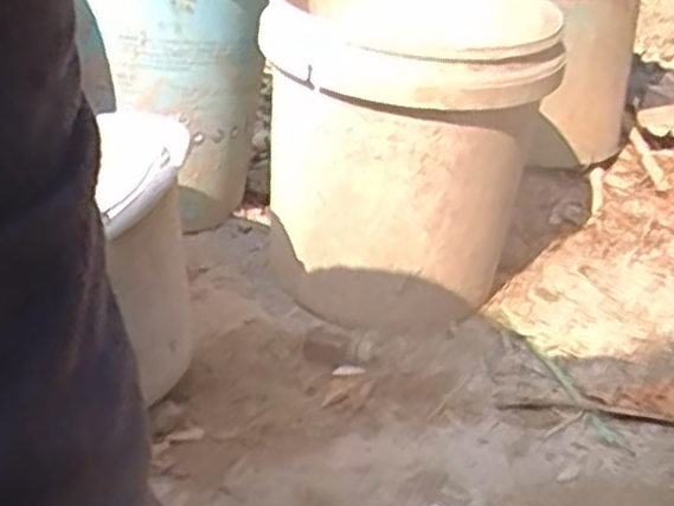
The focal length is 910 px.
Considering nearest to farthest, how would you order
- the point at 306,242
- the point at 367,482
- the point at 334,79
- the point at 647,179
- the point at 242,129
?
the point at 367,482 → the point at 334,79 → the point at 306,242 → the point at 242,129 → the point at 647,179

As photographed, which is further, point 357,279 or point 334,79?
point 357,279

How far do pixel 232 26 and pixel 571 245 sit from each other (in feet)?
1.718

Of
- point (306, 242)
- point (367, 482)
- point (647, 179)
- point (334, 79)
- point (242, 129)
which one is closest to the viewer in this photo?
point (367, 482)

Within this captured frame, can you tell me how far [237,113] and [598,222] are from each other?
520 millimetres

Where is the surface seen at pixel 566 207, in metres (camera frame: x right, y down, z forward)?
(0.323, -0.063, 1.285)

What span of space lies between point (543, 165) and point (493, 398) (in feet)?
1.954

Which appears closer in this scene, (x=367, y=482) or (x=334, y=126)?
(x=367, y=482)

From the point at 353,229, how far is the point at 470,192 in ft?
0.399

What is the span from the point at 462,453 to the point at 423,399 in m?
0.095

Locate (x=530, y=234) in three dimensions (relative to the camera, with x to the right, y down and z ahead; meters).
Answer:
(0.250, -0.025, 1.185)

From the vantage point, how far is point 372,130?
83.5cm

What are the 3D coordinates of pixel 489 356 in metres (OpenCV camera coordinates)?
(0.158, 0.106, 0.946)

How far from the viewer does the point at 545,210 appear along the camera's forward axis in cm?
129.7

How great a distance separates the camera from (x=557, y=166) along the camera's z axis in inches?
54.04

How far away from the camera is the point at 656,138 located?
4.967ft

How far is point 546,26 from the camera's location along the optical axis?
894mm

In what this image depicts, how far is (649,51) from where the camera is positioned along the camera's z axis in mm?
1964

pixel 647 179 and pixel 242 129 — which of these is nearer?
pixel 242 129

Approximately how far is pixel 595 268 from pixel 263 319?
0.438m

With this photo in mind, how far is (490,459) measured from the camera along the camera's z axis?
0.798 metres

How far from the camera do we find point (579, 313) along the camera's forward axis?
1.048 meters

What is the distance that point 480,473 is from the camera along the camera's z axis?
0.775 metres
